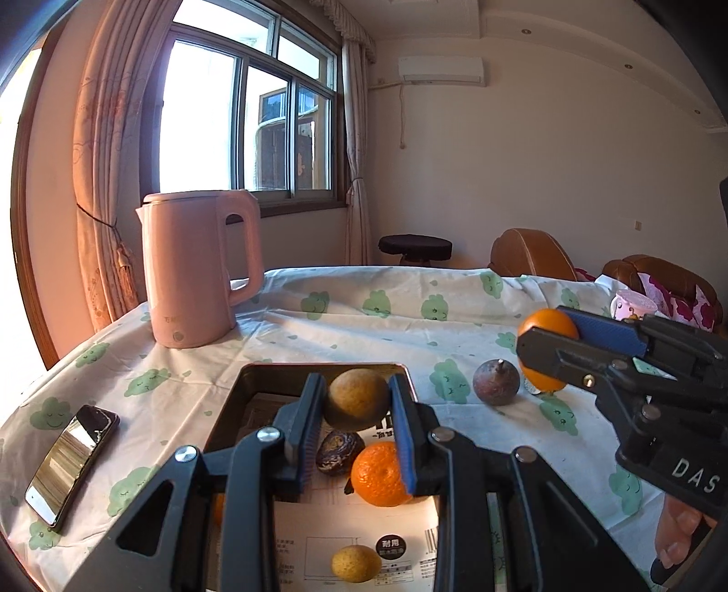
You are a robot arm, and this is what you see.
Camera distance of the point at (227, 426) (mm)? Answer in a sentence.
The point at (227, 426) has a depth from the camera of 188 mm.
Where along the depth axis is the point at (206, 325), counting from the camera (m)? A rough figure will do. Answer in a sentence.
In this image, the depth of the point at (206, 325) is roughly 0.35 m.
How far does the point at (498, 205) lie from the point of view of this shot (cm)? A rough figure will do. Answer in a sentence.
The distance between the lens and the point at (498, 205) is 213 cm.
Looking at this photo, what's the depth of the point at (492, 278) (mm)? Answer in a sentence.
In camera coordinates, the point at (492, 278) has a depth of 458 mm.
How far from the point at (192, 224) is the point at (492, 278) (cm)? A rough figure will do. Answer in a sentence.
The point at (492, 278) and the point at (192, 224) are 49 cm apart.
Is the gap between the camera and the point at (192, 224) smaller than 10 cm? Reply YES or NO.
NO
